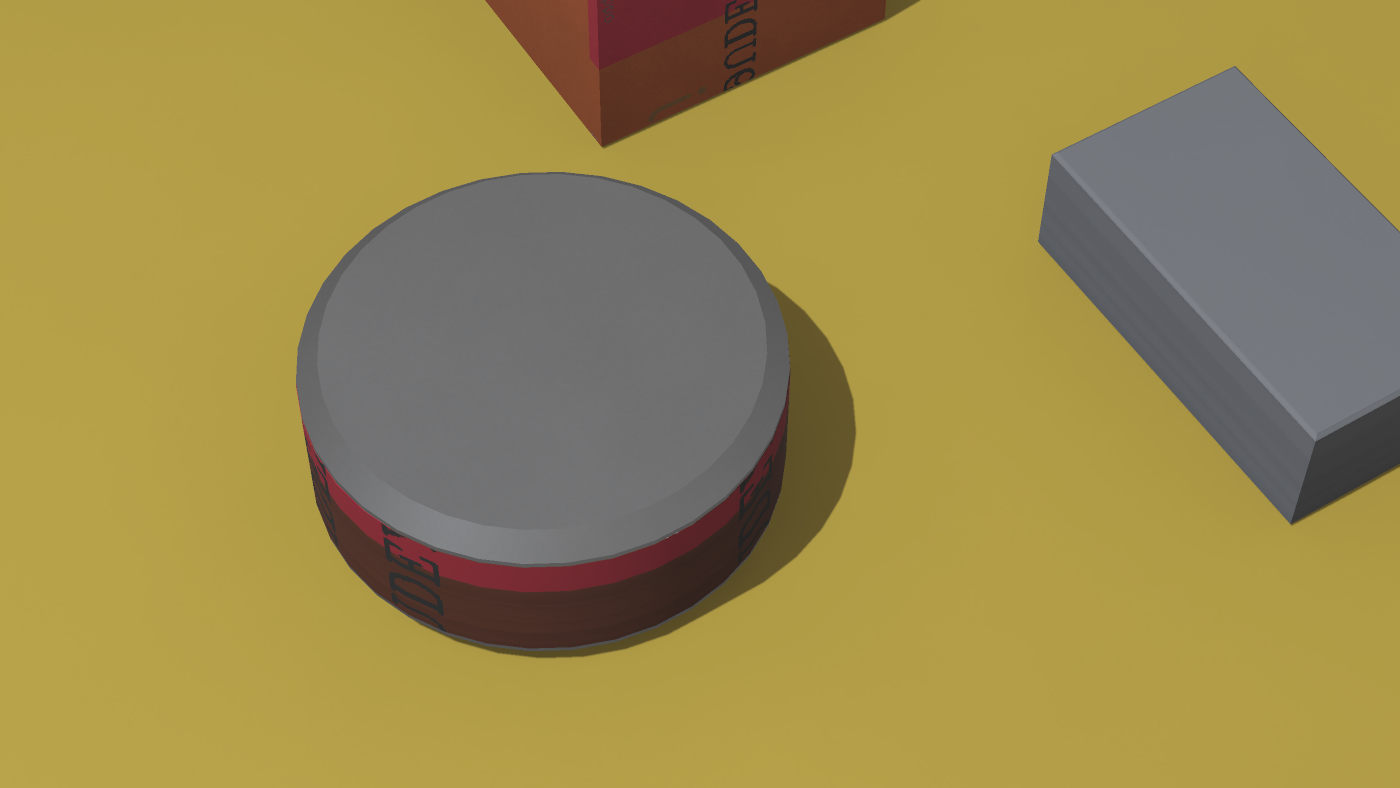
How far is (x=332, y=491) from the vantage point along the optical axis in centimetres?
48.7

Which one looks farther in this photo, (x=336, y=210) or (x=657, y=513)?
(x=336, y=210)

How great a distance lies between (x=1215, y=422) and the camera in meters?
0.521

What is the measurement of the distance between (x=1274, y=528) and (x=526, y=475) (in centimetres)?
13.7

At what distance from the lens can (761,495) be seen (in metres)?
0.495

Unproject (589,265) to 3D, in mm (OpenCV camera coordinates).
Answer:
(-19, -22, 504)

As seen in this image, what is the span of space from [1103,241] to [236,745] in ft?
0.592

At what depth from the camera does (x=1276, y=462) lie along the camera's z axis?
20.01 inches

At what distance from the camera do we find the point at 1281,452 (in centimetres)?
50.5

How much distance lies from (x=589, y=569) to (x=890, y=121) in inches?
5.50

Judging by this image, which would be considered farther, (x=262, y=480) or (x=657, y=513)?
(x=262, y=480)

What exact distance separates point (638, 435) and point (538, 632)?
0.038 metres

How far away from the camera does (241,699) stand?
1.612 ft

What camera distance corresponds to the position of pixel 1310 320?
1.667 ft

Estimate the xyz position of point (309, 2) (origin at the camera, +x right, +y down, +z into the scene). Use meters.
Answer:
(-0.080, -0.080, 0.590)

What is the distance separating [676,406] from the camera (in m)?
0.486

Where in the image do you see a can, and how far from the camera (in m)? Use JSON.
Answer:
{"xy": [545, 409], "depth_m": 0.485}
